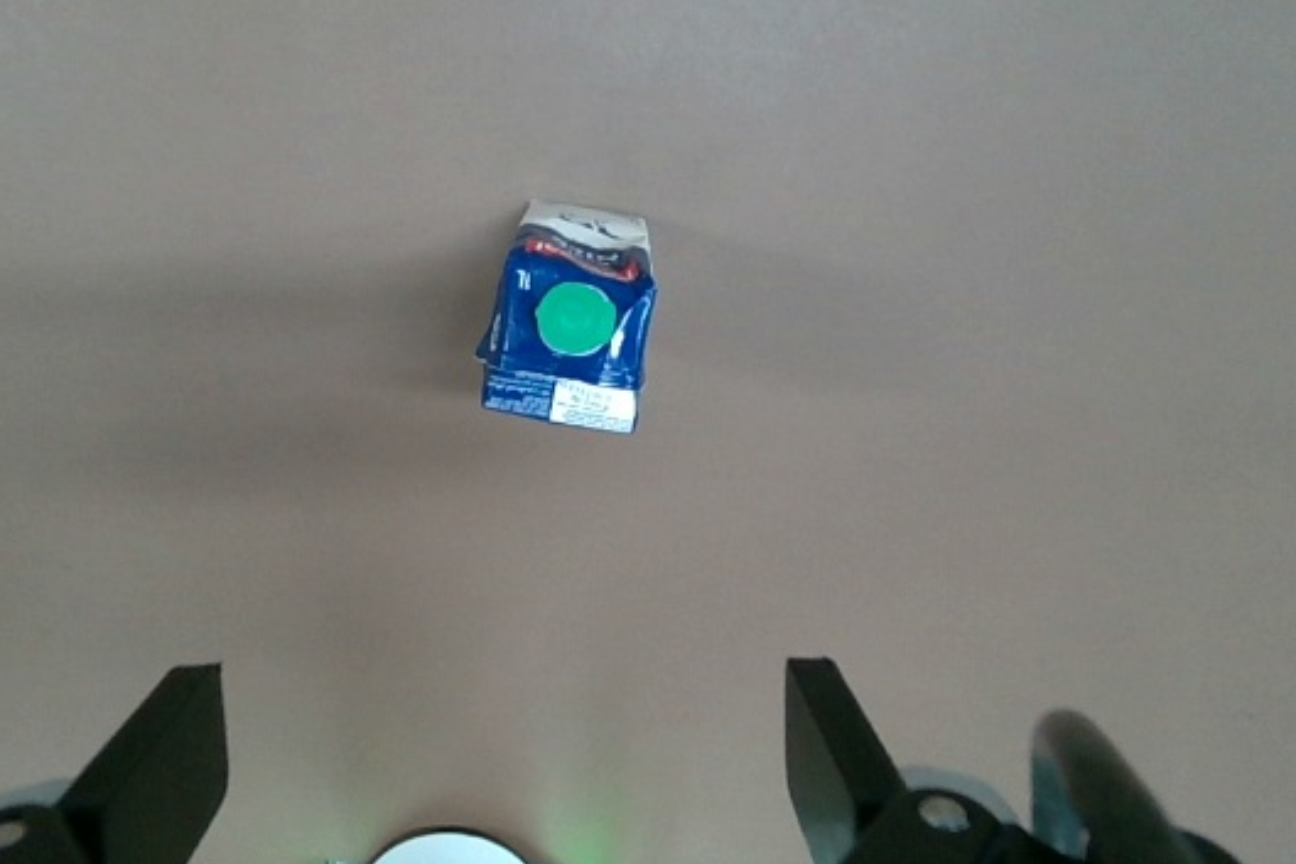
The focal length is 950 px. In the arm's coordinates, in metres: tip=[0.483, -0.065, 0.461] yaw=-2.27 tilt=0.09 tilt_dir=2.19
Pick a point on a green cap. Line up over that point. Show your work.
Green cap: at (575, 315)
Spot straight below the gripper: (550, 346)
Error right in the image ~ 0.010 m
Error up in the image ~ 0.014 m
Image right, in the arm's axes = (cos(yaw), sin(yaw)) = (cos(-2.27), sin(-2.27)) = (-0.644, -0.765)
Image up, in the arm's axes = (-sin(yaw), cos(yaw)) = (0.765, -0.644)
Move = error right * image right + error up * image up = 0.010 * (-0.644, -0.765) + 0.014 * (0.765, -0.644) = (0.004, -0.017) m
New position = tip + move = (0.483, -0.065) + (0.004, -0.017) = (0.487, -0.082) m
Length of the move = sqrt(0.004**2 + (-0.017)**2) = 0.017 m
Lined up already (within 0.02 m)? 0.017 < 0.02, so yes
